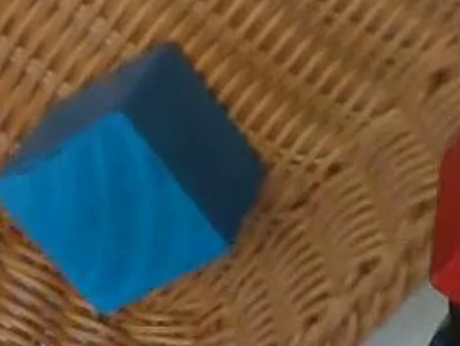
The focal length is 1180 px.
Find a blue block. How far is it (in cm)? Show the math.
Location: (134, 185)
Opposite edges: (43, 250), (226, 115)
Span in pixels = sqrt((226 - 43)**2 + (250 - 115)**2) = 227 px
Physical span ~ 6.7 cm
Depth = focal length * physical span / span in pixels = 1180 * 6.7 / 227 = 34.8 cm
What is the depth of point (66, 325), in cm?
40.0
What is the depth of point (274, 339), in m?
0.37
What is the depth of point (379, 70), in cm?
34.8
